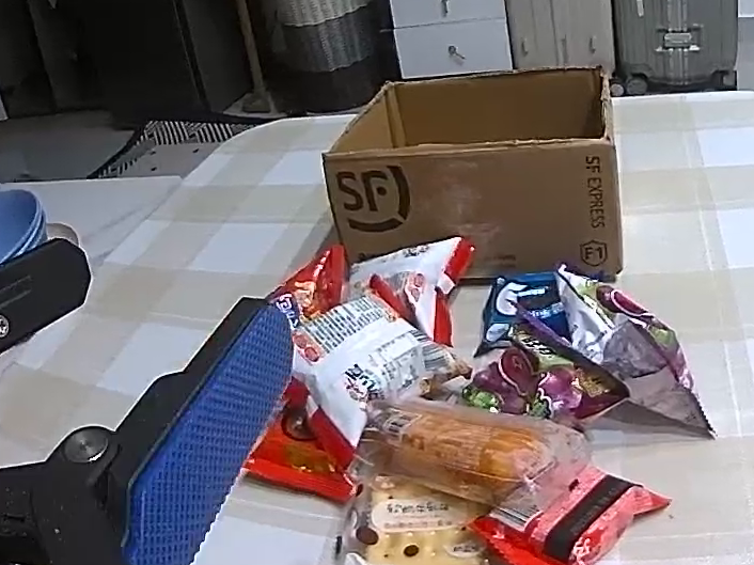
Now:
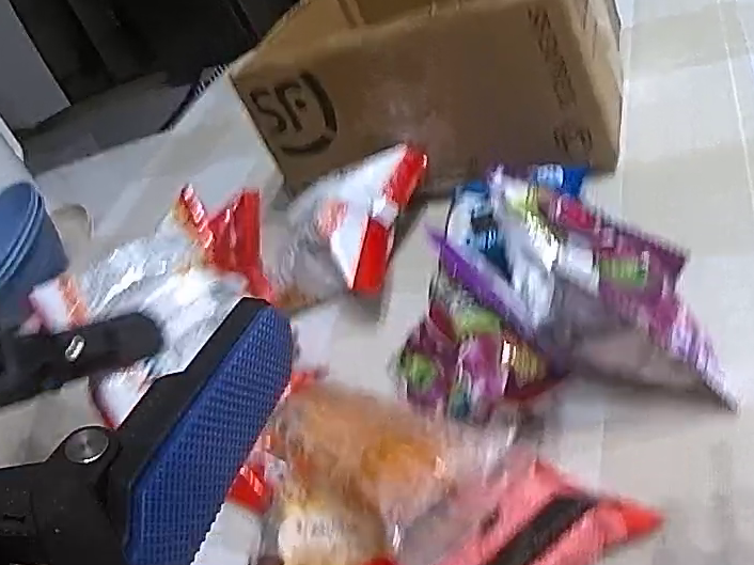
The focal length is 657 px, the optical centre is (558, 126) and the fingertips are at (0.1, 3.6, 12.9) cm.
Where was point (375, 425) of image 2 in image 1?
[490, 423]
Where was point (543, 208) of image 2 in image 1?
[599, 293]
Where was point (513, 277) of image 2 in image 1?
[572, 335]
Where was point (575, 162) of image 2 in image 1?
[589, 269]
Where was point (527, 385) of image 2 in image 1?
[589, 406]
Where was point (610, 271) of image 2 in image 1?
[652, 336]
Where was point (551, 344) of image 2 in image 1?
[617, 377]
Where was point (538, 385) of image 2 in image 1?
[594, 408]
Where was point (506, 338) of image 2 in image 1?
[577, 374]
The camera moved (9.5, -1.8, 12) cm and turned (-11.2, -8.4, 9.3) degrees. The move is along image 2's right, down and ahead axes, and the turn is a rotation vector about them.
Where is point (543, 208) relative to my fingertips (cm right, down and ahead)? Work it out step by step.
In image 1: (599, 293)
Lens distortion: small
Without the rotation = (599, 293) rotated by (11.2, 8.4, -9.3) degrees = (711, 147)
Shift in x = 711 - 543 = 168 px
Pixels from centre = 711 - 558 = 153 px
Depth = (focal length * move right - pixels from centre * move ahead) / shift = (657 * 9.5 - 153 * 12) / 168 = (6241.5 - 1836) / 168 = 4405.5 / 168 = 26.2 cm
Right of the camera = (x - centre x) * depth / focal length = (543 - 558) * 26.2 / 657 = -0.6 cm
Down from the camera = (y - centre y) * depth / focal length = (208 - 126) * 26.2 / 657 = 3.3 cm
From the fingertips = (right, down, depth) - fingertips = (-0.6, 3.3, 26.2) - (0.1, 3.6, 12.9) = (-0.7, -0.3, 13.3) cm
Between the fingers? no
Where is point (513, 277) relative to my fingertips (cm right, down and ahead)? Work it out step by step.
In image 1: (572, 335)
Lens distortion: small
Without the rotation = (572, 335) rotated by (11.2, 8.4, -9.3) degrees = (689, 190)
Shift in x = 689 - 513 = 176 px
Pixels from centre = 689 - 558 = 131 px
Depth = (focal length * move right - pixels from centre * move ahead) / shift = (657 * 9.5 - 131 * 12) / 176 = (6241.5 - 1572) / 176 = 4669.5 / 176 = 26.5 cm
Right of the camera = (x - centre x) * depth / focal length = (513 - 558) * 26.5 / 657 = -1.8 cm
Down from the camera = (y - centre y) * depth / focal length = (277 - 126) * 26.5 / 657 = 6.1 cm
From the fingertips = (right, down, depth) - fingertips = (-1.8, 6.1, 26.5) - (0.1, 3.6, 12.9) = (-1.9, 2.5, 13.6) cm
Between the fingers? no
